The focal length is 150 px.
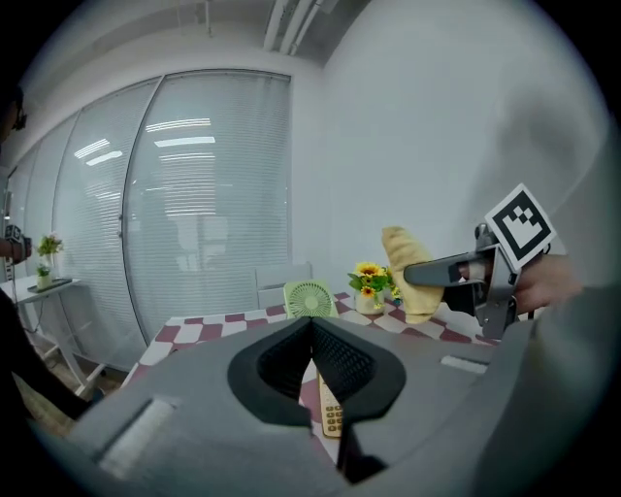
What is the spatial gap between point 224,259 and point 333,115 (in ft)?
3.893

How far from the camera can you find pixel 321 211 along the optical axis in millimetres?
934

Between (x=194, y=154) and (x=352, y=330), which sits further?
(x=194, y=154)

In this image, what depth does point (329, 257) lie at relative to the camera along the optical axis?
0.969m

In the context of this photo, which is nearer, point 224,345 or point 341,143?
point 224,345

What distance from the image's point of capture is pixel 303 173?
0.881m

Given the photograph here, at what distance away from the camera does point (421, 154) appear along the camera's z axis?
1.215ft

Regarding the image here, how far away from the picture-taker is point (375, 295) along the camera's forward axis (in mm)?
400

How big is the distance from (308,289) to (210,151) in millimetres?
962

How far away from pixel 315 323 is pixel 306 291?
290 millimetres

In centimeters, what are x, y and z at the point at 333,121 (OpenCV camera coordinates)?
(15.6, -86.4, 82.6)

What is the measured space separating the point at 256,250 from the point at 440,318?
0.893 metres

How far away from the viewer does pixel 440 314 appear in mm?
339

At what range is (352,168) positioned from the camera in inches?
27.94

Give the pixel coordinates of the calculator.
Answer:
(330, 416)

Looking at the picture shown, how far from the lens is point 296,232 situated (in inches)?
34.81

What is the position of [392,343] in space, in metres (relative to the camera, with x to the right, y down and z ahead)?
(0.043, 0.052, 0.064)

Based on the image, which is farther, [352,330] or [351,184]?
[351,184]
